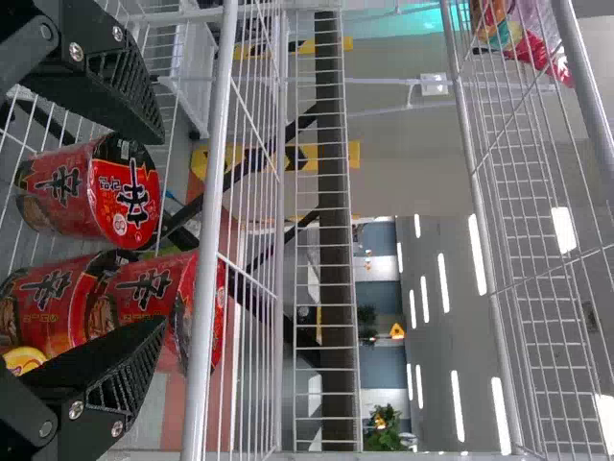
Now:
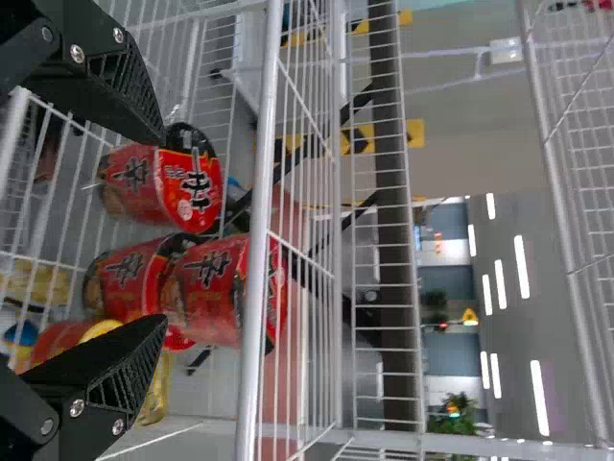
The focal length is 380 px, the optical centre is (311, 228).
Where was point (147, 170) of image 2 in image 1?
[78, 180]
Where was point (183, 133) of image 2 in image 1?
[121, 143]
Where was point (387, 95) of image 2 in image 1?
[331, 118]
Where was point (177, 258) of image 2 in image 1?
[109, 277]
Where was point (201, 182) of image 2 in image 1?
[139, 196]
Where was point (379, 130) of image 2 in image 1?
[323, 151]
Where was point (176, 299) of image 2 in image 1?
[106, 322]
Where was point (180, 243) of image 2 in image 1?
[113, 260]
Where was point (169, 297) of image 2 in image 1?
[98, 320]
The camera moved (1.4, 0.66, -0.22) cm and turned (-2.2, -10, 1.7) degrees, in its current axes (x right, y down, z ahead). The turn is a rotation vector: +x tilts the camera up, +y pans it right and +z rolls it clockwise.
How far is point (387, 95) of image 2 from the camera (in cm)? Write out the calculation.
Same point in image 1: (331, 118)
Lens distortion: small
With the camera's turn undone = (331, 118) rotated by (2.2, 10, -1.7) degrees = (396, 97)
Disparity in x = 396 - 387 = 9 px, too small to triangulate
Estimated depth: about 56.4 cm
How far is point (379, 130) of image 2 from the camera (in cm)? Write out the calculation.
Same point in image 1: (323, 151)
Lens distortion: small
With the camera's turn undone = (323, 151) rotated by (2.2, 10, -1.7) degrees = (388, 133)
Disparity in x = 388 - 379 = 9 px, too small to triangulate
Estimated depth: about 55.3 cm
